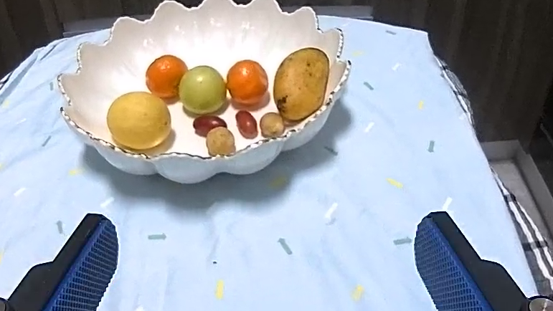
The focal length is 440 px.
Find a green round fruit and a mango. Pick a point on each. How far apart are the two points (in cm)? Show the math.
Green round fruit: pixel (201, 86), depth ~ 42.4 cm
Mango: pixel (300, 79), depth ~ 40.1 cm
Difference in the image plane ~ 9.4 cm
Depth difference = 42.4 - 40.1 = 2.3 cm
Straight-line distance = sqrt(difference in the image plane**2 + depth difference**2) = sqrt(9.4**2 + 2.3**2) = 9.7 cm
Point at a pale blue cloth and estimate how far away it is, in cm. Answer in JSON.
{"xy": [308, 245], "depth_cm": 31.6}
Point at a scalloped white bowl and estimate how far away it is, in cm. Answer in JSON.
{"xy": [221, 31], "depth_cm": 52.4}
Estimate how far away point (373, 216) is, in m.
0.332
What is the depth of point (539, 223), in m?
0.812
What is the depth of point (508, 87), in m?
0.837
